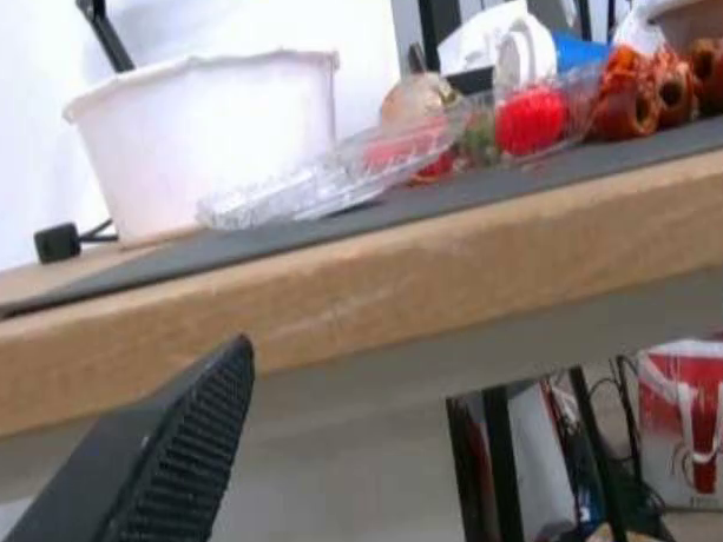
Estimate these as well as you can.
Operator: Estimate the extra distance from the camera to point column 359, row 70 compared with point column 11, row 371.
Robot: 57.9 centimetres
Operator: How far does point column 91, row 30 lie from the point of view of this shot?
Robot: 82.0 centimetres
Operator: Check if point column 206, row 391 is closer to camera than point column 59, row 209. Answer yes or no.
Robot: Yes
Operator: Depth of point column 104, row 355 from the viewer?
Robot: 16.6 centimetres
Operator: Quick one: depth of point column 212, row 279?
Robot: 16.5 centimetres
